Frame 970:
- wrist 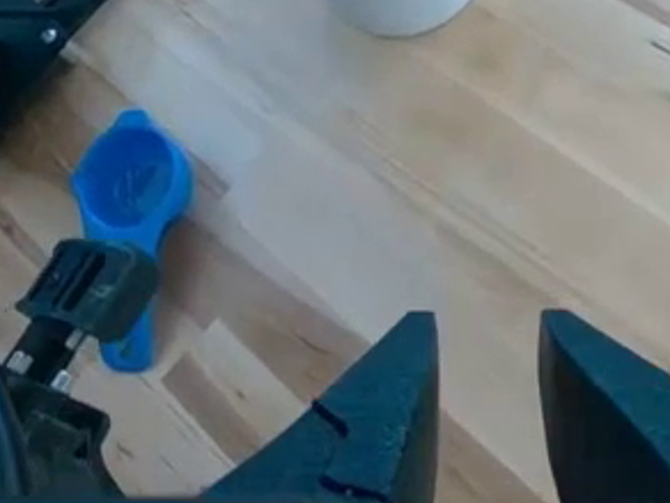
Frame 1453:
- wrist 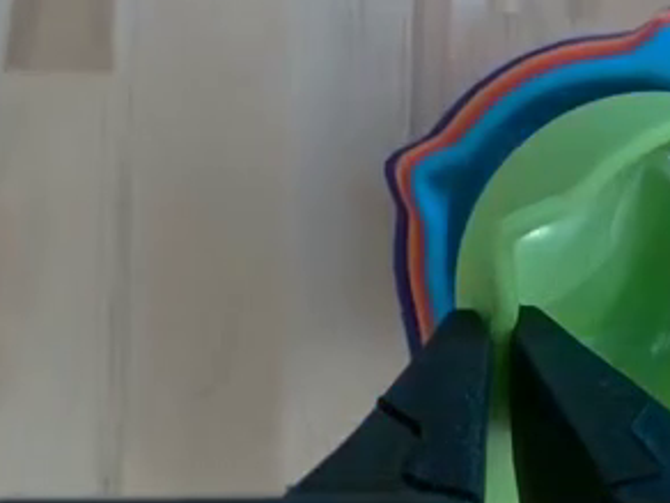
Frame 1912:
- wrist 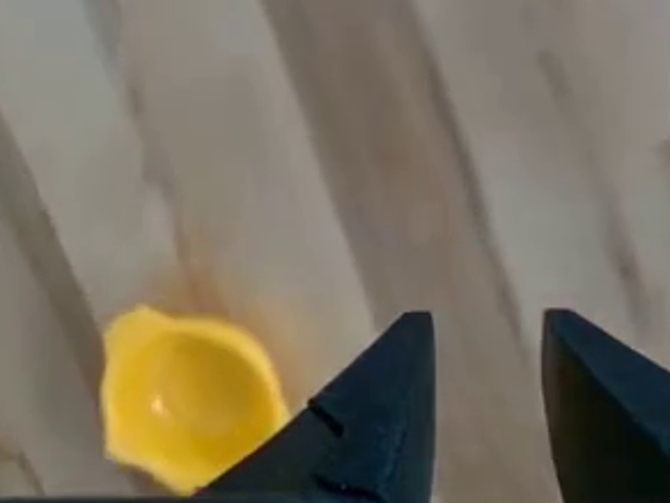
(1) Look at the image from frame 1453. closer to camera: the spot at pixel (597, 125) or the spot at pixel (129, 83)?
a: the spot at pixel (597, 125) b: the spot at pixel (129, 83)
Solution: a
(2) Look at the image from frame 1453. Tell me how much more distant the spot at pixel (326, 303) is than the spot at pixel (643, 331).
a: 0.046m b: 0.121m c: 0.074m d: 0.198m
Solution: c
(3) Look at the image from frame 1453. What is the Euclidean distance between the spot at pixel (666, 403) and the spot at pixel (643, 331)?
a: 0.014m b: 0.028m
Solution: a
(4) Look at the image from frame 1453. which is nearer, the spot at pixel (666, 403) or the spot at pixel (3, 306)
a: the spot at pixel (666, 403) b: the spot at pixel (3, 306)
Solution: a
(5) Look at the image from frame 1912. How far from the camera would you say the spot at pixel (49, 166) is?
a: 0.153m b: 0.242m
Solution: b
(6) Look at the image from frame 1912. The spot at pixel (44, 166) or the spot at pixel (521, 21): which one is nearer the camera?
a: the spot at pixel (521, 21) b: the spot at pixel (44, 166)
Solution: a
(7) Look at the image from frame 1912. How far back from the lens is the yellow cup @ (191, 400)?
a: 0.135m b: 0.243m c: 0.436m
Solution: b
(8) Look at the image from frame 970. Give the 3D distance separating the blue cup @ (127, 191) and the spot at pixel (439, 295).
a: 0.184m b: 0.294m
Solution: a
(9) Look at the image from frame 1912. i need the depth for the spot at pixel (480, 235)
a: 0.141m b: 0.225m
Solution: b
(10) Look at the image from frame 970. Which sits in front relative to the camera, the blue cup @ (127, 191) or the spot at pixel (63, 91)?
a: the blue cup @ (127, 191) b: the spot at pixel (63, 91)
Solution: a
